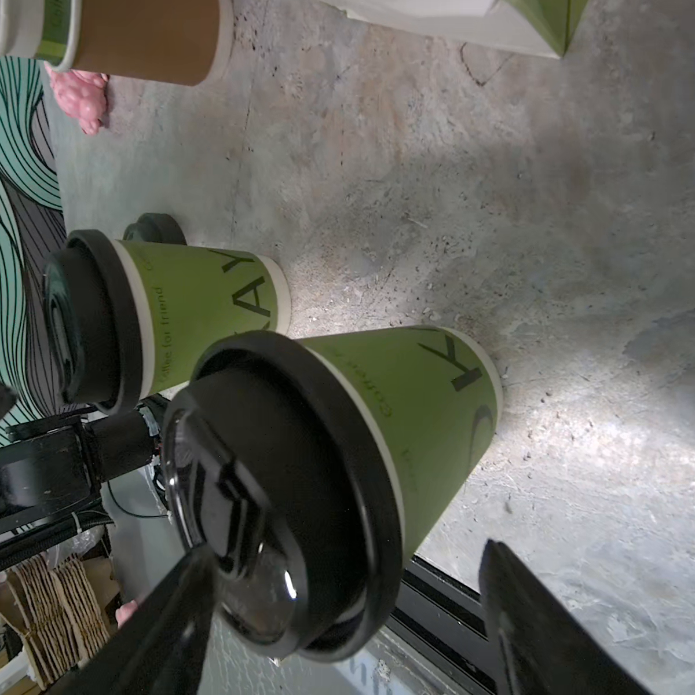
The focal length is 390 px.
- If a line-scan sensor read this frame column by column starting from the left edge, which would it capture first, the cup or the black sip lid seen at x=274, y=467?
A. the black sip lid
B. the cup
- B
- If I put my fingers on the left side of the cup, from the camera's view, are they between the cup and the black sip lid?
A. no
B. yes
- A
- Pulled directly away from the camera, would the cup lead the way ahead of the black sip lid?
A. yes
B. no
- A
